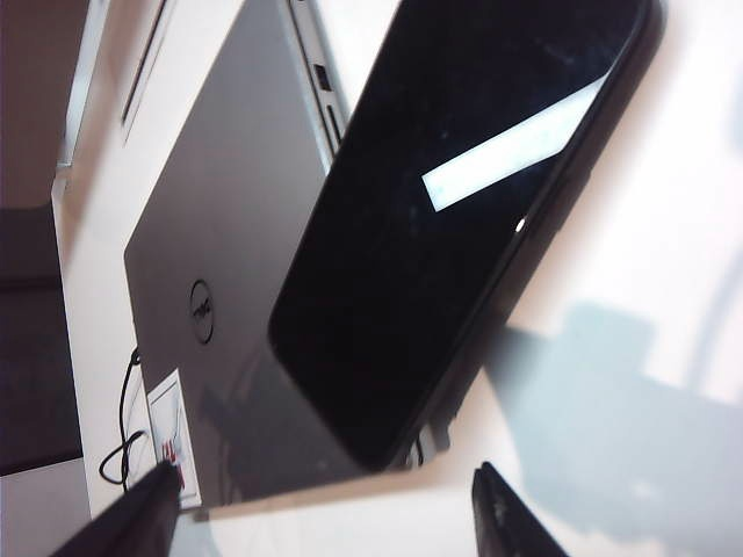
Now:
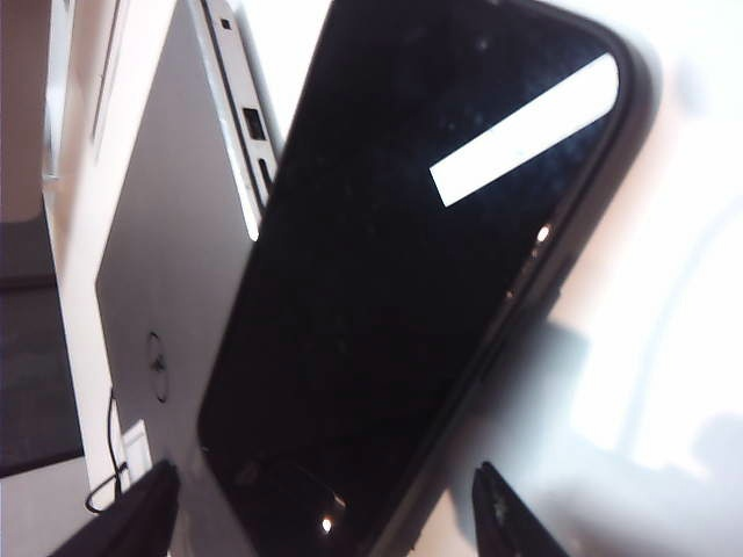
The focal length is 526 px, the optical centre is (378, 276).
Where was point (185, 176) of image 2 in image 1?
[252, 127]
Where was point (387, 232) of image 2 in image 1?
[461, 135]
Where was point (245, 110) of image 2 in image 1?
[316, 66]
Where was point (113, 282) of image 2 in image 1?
[149, 245]
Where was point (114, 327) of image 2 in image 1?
[146, 290]
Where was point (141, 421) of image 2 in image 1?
[174, 371]
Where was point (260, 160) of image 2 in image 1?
[328, 106]
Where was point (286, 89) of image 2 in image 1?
[354, 48]
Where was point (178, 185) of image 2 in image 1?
[243, 136]
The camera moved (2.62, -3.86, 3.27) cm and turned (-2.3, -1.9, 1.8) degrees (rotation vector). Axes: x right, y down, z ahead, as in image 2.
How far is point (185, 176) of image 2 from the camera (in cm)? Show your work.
Same point in image 1: (252, 127)
Lens distortion: small
Corrected for the turn = (252, 127) rotated by (2.3, 1.9, -1.8) degrees = (264, 109)
Parallax in x = 264 - 185 = 79 px
Pixels from centre = 264 - 378 = -114 px
Depth = (focal length * move right - pixels from centre * move ahead) / parallax = (526 * 2.62 - (-114) * 3.27) / 79 = (1378.12 - (-372.78)) / 79 = 1750.9 / 79 = 22.2 cm
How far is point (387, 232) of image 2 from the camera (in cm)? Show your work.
Same point in image 1: (461, 135)
Lens distortion: small
Corrected for the turn = (461, 135) rotated by (2.3, 1.9, -1.8) degrees = (475, 108)
Parallax in y = 108 - 232 = -124 px
Pixels from centre = 108 - 276 = -168 px
Depth = (focal length * move down - pixels from centre * move ahead) / parallax = (526 * (-3.86) - (-168) * 3.27) / (-124) = (-2030.36 - (-549.36)) / (-124) = -1481 / (-124) = 11.9 cm
